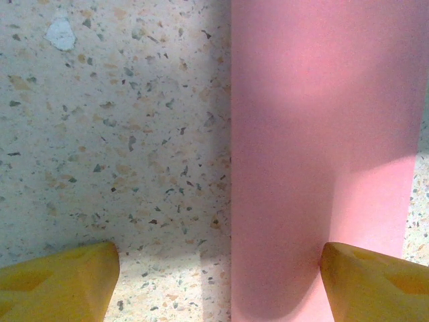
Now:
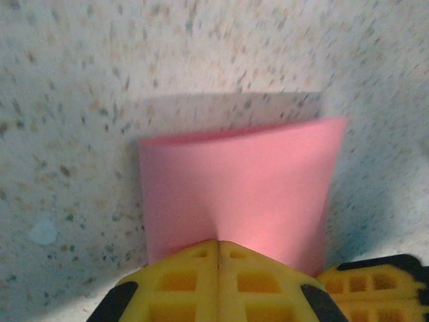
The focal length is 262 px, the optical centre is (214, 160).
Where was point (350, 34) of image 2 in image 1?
out of view
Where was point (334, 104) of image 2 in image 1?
out of view
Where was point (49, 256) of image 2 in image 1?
[67, 64]
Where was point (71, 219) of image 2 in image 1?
[88, 26]
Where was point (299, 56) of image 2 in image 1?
out of view
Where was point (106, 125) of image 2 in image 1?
out of view
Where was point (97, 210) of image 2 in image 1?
[116, 21]
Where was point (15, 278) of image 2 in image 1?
[35, 80]
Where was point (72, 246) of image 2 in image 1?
[90, 58]
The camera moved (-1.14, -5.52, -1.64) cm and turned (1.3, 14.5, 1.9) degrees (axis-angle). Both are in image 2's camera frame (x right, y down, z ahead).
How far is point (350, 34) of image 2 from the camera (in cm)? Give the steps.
In image 1: out of view, so can't triangulate
Depth ≈ 12.6 cm
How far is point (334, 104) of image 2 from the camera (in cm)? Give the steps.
In image 1: out of view, so can't triangulate
Depth ≈ 12.9 cm
